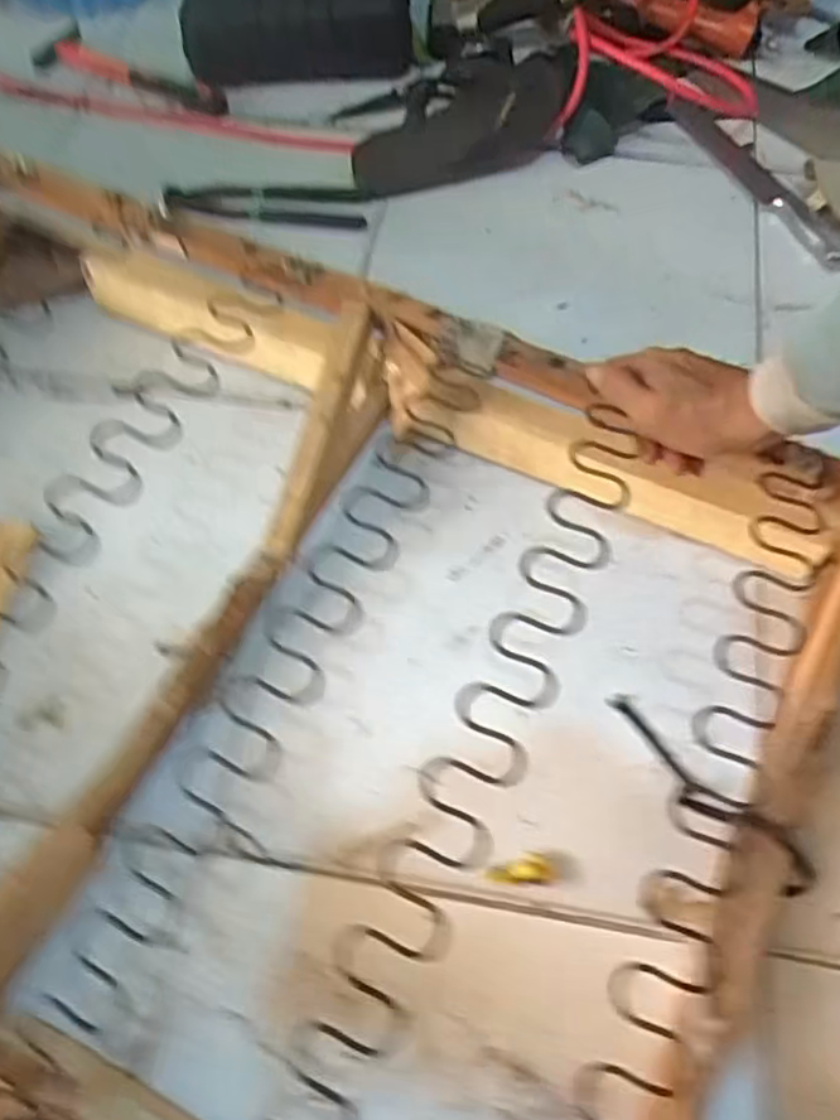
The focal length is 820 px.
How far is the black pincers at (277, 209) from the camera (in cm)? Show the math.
Edges: (162, 202), (364, 214)
Physical size across the line of sight ≈ 22.1 cm
Size in pixels = √((364 − 162)² + (214 − 202)²) = 202 px
Depth = focal length × physical size / size in pixels = 820 × 22.1 / 202 = 89.7 cm
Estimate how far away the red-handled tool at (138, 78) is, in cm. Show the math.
Edges: (32, 54), (228, 105)
Physical size across the line of sight ≈ 24.6 cm
Size in pixels = √((228 − 32)² + (105 − 54)²) = 203 px
Depth = focal length × physical size / size in pixels = 820 × 24.6 / 203 = 99.4 cm
